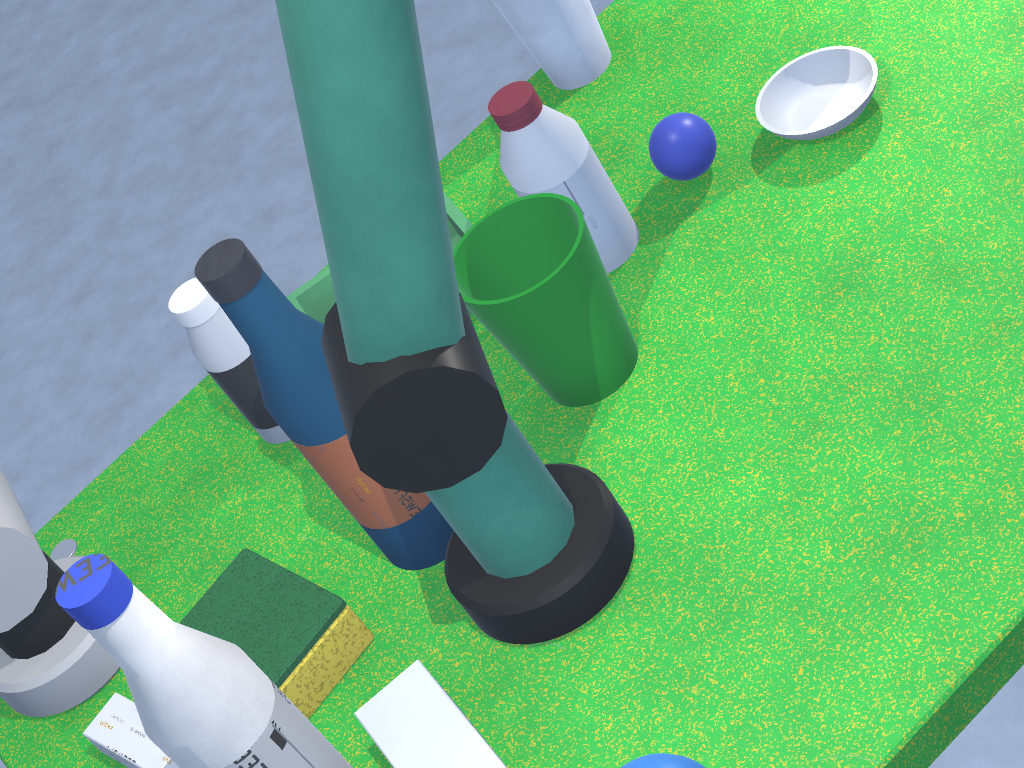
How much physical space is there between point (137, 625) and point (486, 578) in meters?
0.226

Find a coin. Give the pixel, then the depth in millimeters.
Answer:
(64, 549), 1308 millimeters

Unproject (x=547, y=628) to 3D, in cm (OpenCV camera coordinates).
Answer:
(1.9, 12.9, 105.1)

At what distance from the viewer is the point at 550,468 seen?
1099mm

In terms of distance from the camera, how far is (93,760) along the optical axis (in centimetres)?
116.4

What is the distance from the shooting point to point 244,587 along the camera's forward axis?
1.144 meters

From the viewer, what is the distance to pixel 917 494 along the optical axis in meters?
1.015

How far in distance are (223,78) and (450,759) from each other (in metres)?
2.511

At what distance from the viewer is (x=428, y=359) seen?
943 mm

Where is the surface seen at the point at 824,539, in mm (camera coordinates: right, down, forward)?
(161, 80, 1024)

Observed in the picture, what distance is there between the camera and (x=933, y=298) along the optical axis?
1102 mm

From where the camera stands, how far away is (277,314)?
40.67 inches

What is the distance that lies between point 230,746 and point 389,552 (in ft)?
0.738

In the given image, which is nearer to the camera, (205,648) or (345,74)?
(345,74)

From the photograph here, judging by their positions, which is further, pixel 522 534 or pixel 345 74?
pixel 522 534

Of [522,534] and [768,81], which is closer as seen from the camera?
[522,534]

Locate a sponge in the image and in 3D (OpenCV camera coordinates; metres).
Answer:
(283, 627), at (-0.127, 0.135, 1.106)

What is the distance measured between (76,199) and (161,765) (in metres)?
2.329

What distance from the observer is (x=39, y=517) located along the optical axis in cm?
276.3
